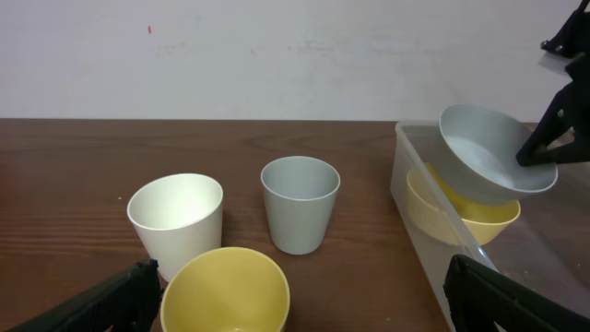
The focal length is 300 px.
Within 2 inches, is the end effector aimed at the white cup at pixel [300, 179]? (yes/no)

No.

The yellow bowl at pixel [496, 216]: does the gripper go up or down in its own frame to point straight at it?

down

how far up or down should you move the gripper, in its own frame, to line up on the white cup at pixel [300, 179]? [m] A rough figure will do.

0.08 down

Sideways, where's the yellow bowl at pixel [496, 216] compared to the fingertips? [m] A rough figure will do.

0.21 to the right

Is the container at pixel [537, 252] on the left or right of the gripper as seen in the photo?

right

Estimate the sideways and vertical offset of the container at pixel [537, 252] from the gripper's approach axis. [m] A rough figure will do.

0.27 to the right and 0.16 down

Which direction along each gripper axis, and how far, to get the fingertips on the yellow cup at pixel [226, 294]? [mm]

53 to the left, 115 down and 90 forward

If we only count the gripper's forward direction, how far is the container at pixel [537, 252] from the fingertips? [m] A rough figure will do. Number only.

0.18

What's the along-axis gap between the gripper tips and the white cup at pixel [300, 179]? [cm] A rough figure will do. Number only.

22

